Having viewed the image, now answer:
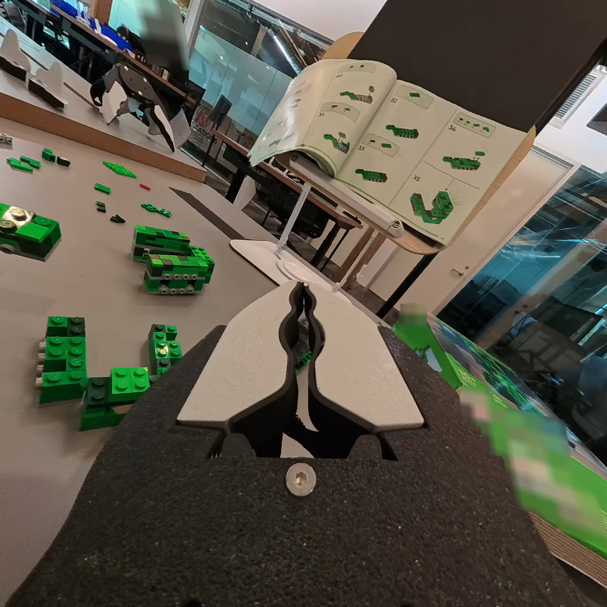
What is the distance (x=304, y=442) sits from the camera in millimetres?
186

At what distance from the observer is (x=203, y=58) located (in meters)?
4.385

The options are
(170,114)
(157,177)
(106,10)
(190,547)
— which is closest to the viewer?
(190,547)

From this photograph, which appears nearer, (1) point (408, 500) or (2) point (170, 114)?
(1) point (408, 500)

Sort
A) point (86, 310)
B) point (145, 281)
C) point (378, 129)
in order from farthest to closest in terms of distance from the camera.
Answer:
point (378, 129) > point (145, 281) > point (86, 310)

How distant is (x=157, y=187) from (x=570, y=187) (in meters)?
4.240

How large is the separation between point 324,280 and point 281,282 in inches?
5.49

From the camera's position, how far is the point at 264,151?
1.246 ft

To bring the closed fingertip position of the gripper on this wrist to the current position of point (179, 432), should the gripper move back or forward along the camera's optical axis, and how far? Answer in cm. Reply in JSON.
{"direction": "back", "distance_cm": 8.2}

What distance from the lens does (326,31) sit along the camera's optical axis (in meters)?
3.458

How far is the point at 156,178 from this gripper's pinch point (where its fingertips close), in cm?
50.6

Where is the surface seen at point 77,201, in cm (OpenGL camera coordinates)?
(-25.2, 11.4, -28.4)

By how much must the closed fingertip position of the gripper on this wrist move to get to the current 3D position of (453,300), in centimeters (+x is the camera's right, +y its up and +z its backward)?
(207.9, 2.8, -338.6)

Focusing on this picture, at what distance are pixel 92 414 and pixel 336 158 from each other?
36.9 cm

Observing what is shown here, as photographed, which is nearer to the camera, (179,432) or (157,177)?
(179,432)

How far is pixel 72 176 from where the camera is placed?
0.324m

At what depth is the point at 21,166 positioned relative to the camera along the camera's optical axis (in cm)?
27.3

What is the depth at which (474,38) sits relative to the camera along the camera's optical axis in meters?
0.356

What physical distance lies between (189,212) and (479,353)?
54.3cm

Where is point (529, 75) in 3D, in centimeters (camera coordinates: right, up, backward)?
(30.1, 30.4, -34.0)

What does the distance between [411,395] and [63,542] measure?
78 millimetres

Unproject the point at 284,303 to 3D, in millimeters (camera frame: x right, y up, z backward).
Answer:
(-8, 0, -107)

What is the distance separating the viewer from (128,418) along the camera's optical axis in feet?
0.209

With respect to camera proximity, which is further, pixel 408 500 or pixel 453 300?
pixel 453 300

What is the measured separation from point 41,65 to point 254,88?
4.547m

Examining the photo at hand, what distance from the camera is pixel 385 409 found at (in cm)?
6.7

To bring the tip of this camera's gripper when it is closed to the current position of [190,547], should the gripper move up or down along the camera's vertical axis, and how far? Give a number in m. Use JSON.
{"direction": "down", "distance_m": 0.049}
